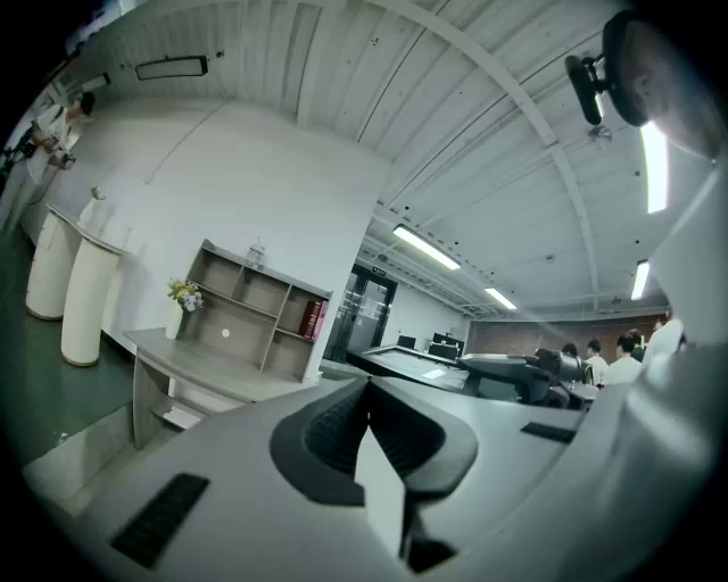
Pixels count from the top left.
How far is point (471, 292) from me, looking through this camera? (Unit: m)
About 3.774 metres from the camera.
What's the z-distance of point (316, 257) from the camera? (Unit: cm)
Close to 115.3 centimetres.
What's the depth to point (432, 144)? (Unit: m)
Depth: 1.261 metres.
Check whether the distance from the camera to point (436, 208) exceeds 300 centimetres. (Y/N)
N.
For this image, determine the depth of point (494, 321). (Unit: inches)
160.1 inches from the camera.
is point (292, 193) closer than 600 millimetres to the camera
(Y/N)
N.
